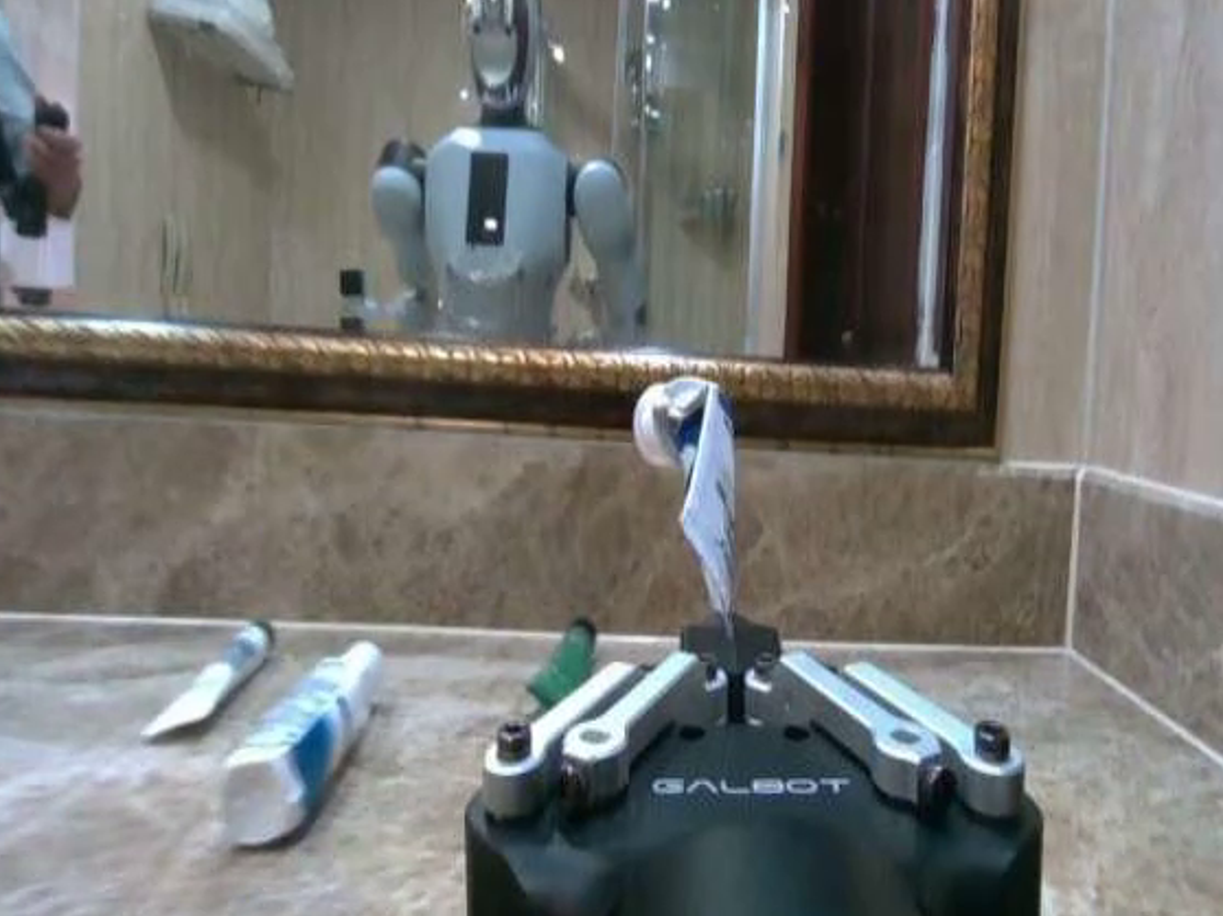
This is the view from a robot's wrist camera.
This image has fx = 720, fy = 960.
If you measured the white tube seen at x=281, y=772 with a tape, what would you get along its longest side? 12.5 centimetres
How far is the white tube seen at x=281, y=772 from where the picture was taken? 32.8 centimetres
